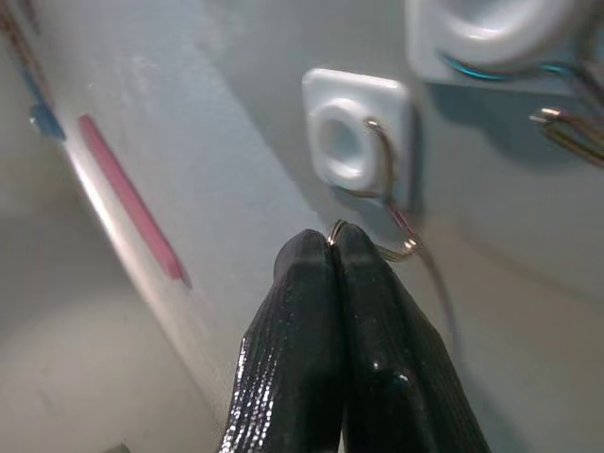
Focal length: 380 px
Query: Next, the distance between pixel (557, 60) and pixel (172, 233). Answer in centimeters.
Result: approx 45 cm
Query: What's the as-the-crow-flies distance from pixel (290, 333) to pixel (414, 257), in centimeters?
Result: About 8 cm apart.
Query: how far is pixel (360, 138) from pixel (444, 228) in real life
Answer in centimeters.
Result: My estimate is 4 cm.
